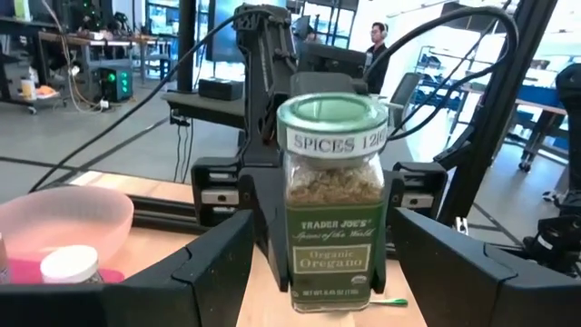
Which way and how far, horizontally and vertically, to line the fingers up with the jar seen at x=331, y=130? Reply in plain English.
Move 0.004m right and 0.032m up to align with the jar seen at x=331, y=130.

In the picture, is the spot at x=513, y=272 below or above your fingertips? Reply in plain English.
The spot at x=513, y=272 appears below the fingertips in the picture.

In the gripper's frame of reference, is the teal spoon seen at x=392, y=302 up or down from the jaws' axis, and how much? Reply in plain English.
The teal spoon seen at x=392, y=302 is 0.289m down.

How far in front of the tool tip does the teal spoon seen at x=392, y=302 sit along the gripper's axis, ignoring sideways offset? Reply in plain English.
That'd be 0.249m.

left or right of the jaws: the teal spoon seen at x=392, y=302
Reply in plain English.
The answer is right.

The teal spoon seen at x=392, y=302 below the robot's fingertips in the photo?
Yes.

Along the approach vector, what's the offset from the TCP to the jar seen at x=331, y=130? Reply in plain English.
0.006m or so.

